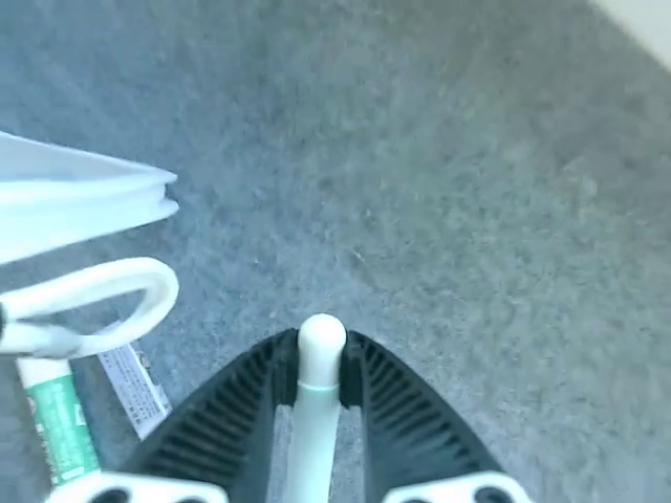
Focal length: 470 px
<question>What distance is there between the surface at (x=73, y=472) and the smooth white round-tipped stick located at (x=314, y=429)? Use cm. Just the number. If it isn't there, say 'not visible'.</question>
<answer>15.5</answer>
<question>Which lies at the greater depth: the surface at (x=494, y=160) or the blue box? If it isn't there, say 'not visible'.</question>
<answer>not visible</answer>
